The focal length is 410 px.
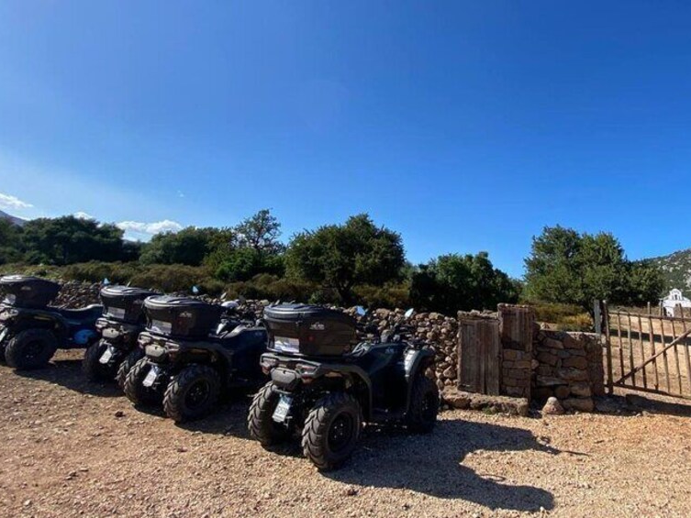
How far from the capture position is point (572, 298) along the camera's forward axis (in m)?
26.4

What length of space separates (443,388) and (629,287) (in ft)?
78.1

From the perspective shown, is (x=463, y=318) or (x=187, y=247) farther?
(x=187, y=247)

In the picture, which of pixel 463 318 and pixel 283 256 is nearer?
pixel 463 318

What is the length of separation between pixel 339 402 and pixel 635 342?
1390 centimetres

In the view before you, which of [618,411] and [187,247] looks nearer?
[618,411]

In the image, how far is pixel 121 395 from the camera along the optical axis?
6.42 m

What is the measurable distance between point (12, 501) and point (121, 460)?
0.93m

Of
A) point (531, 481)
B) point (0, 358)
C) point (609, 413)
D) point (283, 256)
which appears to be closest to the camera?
point (531, 481)

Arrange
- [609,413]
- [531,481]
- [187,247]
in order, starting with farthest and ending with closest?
[187,247] → [609,413] → [531,481]

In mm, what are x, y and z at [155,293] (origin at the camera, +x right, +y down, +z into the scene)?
(-3338, 616, 7383)

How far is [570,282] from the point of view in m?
26.9

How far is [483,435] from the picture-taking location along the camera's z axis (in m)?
5.13

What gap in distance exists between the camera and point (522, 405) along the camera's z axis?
6.15m

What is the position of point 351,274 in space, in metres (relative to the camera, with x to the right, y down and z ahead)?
(0.35, 0.81, 21.30)

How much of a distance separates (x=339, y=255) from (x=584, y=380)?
15101 millimetres

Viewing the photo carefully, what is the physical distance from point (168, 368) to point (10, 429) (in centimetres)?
174

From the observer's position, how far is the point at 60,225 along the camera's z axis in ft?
125

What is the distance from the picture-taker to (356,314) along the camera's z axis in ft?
18.1

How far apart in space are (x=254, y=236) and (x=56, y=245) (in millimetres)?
17138

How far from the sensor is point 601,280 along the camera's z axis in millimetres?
25354

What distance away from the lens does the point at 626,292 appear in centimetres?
2497

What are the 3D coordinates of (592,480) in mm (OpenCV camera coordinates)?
(2339, 2103, 3855)
